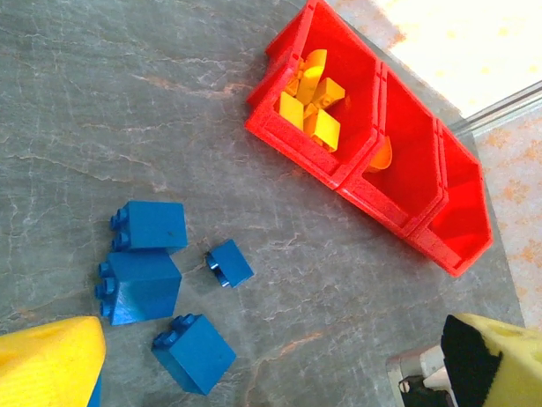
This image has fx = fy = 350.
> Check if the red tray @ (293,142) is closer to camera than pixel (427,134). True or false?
true
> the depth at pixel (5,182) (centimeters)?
around 21.0 centimeters
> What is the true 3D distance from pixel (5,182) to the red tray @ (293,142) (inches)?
around 9.0 inches
